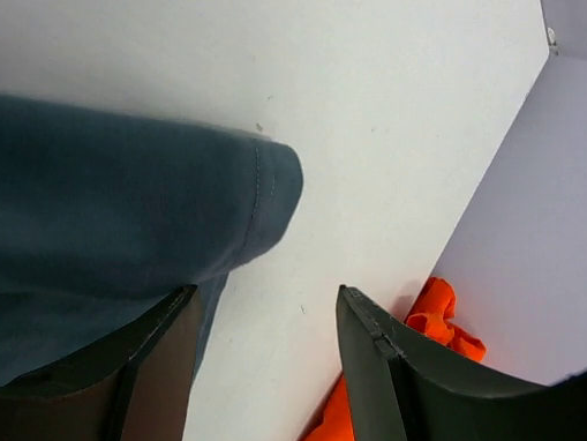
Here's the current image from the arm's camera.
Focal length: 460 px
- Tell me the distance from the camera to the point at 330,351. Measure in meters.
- It's about 0.313 metres away.
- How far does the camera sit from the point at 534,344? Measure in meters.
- 0.407 metres.
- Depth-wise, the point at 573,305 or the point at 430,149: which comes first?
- The point at 430,149, it seems.
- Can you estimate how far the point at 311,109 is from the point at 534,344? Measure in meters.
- roughly 0.337 metres
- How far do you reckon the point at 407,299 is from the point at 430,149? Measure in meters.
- Close to 0.147 metres.
